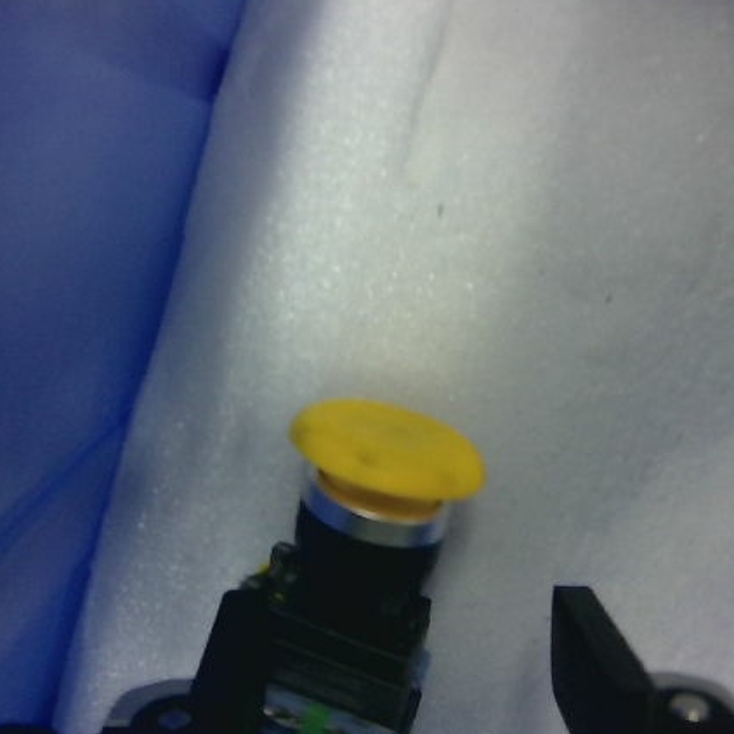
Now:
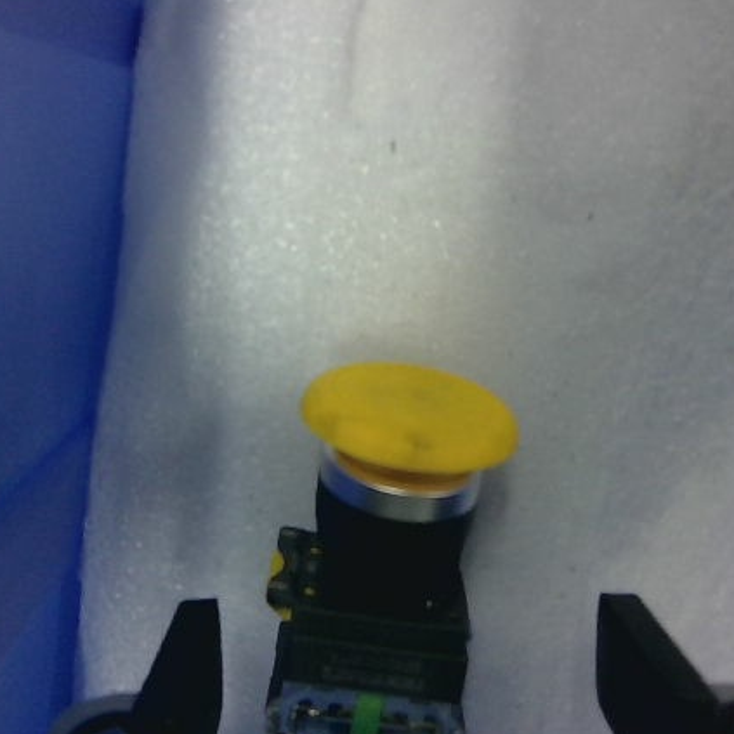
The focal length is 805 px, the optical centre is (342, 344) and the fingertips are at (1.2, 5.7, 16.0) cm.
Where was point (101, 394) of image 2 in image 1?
[139, 399]
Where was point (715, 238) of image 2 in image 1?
[717, 333]
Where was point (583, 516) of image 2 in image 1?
[564, 569]
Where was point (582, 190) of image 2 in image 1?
[604, 273]
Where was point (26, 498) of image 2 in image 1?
[68, 489]
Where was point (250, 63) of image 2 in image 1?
[321, 116]
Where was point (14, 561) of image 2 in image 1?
[48, 545]
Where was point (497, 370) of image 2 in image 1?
[505, 426]
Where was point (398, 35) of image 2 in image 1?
[458, 110]
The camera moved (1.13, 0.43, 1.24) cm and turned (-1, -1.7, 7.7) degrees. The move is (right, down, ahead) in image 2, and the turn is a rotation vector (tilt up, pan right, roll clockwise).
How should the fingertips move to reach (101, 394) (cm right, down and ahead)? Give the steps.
Same point in image 1: (139, 399)
Lens distortion: small
With the camera's turn undone = (139, 399) rotated by (1, 1.7, -7.7) degrees = (173, 409)
Parallax in x = 173 − 101 = 72 px
Pixels from centre = 173 − 342 = -169 px
Depth = (focal length × move right − pixels from centre × move ahead) / parallax = (805 × 1.13 − (-169) × 1.24) / 72 = (909.65 − (-209.56)) / 72 = 1119.21 / 72 = 15.5 cm
Right of the camera = (x − centre x) × depth / focal length = (101 − 342) × 15.5 / 805 = -4.6 cm
Down from the camera = (y − centre y) × depth / focal length = (394 − 344) × 15.5 / 805 = 1.0 cm
Offset = (right, down, depth) − fingertips = (-4.6, 1.0, 15.5) − (1.2, 5.7, 16.0) = (-5.8, -4.7, -0.5) cm
Between the fingers? no
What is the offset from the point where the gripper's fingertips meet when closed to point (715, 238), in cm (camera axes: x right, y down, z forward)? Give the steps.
Same point in image 1: (717, 333)
Lens distortion: small
With the camera's turn undone = (717, 333) rotated by (1, 1.7, -7.7) degrees = (741, 266)
Parallax in y = 266 − 238 = 28 px
Pixels from centre = 266 − 344 = -78 px
Depth = (focal length × move down − pixels from centre × move ahead) / parallax = (805 × 0.43 − (-78) × 1.24) / 28 = (346.15 − (-96.72)) / 28 = 442.87 / 28 = 15.8 cm
Right of the camera = (x − centre x) × depth / focal length = (715 − 342) × 15.8 / 805 = 7.3 cm
Down from the camera = (y − centre y) × depth / focal length = (238 − 344) × 15.8 / 805 = -2.1 cm
Offset = (right, down, depth) − fingertips = (7.3, -2.1, 15.8) − (1.2, 5.7, 16.0) = (6.1, -7.8, -0.2) cm
Between the fingers? no
